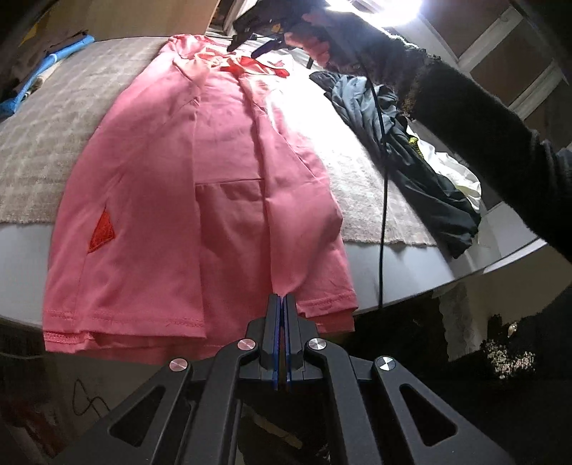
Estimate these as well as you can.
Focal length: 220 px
(1) What's the camera depth reading for the spot at pixel (265,353)?
Solution: 0.073 metres.
(2) Tell me the distance between the spot at pixel (357,377) and the spot at pixel (236,133).
Solution: 0.229 metres.
(3) Where along the depth axis is the spot at pixel (243,69), counting from the camera?
Solution: 0.276 metres.
(4) Which is the far one, the spot at pixel (321,305) or the spot at pixel (377,363)?
Solution: The spot at pixel (321,305).
(5) Give the 3D distance separating the spot at pixel (321,305) and the spot at pixel (217,97).
Solution: 0.269 metres.
